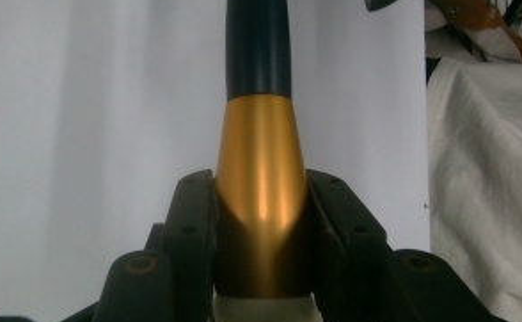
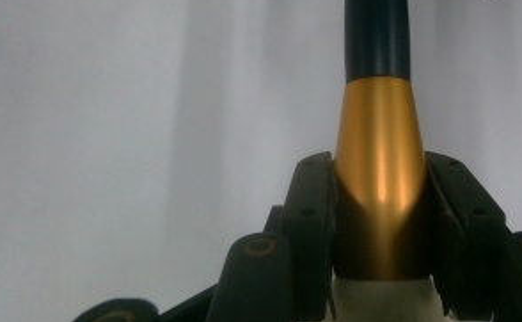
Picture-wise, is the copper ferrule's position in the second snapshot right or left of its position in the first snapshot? right
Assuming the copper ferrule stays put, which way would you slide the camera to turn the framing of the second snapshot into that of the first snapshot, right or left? right
